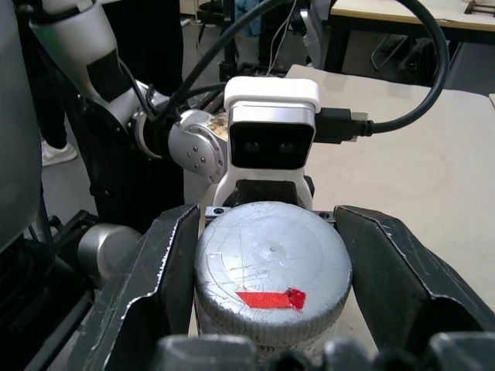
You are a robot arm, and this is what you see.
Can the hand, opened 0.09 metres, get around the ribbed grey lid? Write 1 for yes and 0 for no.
1
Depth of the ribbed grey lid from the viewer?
about 0.086 metres
